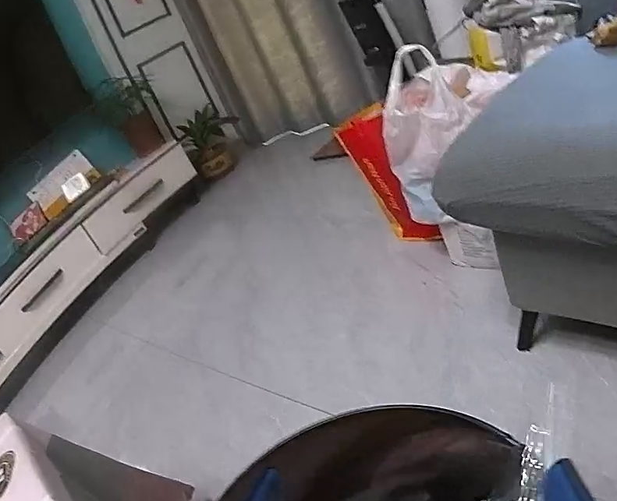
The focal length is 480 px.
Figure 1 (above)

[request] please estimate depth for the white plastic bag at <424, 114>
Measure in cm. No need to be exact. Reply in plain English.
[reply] Around 83 centimetres.
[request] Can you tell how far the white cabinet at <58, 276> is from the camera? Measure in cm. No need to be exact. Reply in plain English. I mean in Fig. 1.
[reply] Looks like 185 centimetres.
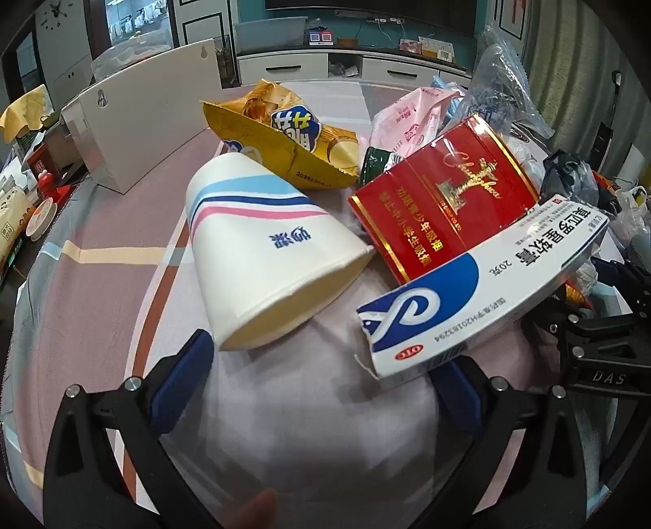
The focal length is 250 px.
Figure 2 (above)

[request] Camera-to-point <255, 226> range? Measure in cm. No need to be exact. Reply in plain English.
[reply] 10 centimetres or so.
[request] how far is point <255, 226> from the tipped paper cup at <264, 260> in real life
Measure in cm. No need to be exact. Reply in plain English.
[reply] Around 2 centimetres, point to point.
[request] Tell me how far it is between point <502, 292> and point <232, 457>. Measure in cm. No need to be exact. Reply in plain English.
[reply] Just about 13 centimetres.
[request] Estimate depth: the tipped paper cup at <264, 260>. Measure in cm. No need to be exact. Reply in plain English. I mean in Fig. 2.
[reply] Maybe 9 centimetres.
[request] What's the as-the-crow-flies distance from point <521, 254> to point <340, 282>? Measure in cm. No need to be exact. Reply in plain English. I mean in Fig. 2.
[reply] Close to 8 centimetres.
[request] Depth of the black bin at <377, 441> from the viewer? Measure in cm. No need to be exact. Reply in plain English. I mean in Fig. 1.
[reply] I'd estimate 28 centimetres.
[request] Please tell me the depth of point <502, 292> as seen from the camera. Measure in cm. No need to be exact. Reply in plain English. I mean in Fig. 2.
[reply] Its depth is about 7 centimetres.
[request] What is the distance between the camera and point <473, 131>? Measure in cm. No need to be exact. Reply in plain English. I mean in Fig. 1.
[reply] Maybe 63 centimetres.
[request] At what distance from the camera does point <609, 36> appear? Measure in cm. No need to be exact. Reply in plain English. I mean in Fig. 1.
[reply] I'd say 74 centimetres.
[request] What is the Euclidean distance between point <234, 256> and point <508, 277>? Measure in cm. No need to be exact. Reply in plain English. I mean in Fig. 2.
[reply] Somewhere around 10 centimetres.
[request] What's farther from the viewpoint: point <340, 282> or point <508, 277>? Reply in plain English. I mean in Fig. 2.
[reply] Point <340, 282> is the farther one.
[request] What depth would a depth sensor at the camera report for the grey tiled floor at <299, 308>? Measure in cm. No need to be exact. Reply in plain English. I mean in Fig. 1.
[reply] I'd say 120 centimetres.
